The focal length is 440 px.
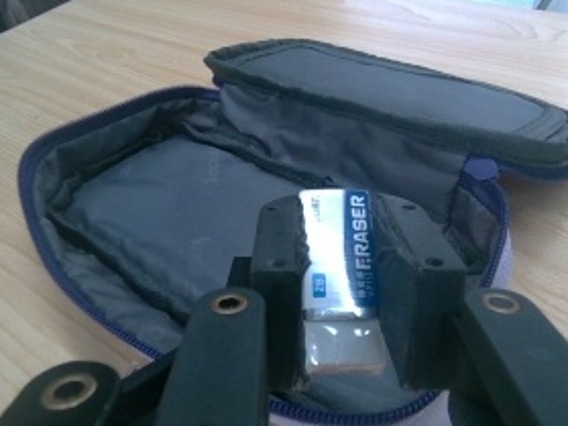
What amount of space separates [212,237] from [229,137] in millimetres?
78

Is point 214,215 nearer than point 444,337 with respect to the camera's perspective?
No

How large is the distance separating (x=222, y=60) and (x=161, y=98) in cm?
4.8

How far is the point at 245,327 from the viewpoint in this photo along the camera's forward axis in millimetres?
63

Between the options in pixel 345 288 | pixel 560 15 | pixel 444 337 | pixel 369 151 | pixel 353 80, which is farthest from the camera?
pixel 560 15

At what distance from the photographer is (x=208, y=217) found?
22.2 cm

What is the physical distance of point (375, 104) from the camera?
20.6 cm

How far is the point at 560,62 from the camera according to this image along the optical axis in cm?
29.1

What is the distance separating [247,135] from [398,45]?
0.509 feet

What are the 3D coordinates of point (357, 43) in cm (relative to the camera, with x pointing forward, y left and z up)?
(34.3, -5.8, 13.3)

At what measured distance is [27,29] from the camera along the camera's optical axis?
0.449 m

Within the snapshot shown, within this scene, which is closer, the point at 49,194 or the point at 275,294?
the point at 275,294

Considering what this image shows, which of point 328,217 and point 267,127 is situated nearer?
point 328,217

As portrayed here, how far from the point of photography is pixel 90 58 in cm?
38.4

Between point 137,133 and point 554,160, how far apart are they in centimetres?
21.2

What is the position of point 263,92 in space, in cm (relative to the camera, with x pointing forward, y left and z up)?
(25.0, 1.1, 6.8)

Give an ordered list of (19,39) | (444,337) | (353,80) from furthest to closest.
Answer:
(19,39) → (353,80) → (444,337)

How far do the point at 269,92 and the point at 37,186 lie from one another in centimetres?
12.6

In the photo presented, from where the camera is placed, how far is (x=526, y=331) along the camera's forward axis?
0.198 feet

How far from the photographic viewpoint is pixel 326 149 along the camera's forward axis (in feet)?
0.759

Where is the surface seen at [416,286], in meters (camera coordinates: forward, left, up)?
(0.071, -0.022, -0.012)

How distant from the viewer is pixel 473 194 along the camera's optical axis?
0.589 feet
